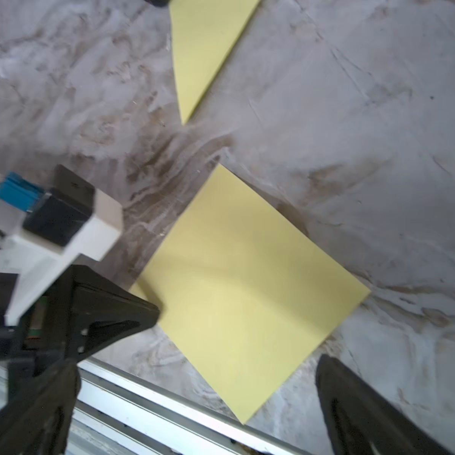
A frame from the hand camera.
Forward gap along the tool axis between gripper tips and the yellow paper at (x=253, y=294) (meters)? 0.103 m more.
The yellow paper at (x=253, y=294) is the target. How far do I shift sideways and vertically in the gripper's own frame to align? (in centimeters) It's 4.3 cm right and 5.4 cm down.
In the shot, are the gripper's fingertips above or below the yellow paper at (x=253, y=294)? In the shot, the gripper's fingertips are below the yellow paper at (x=253, y=294).
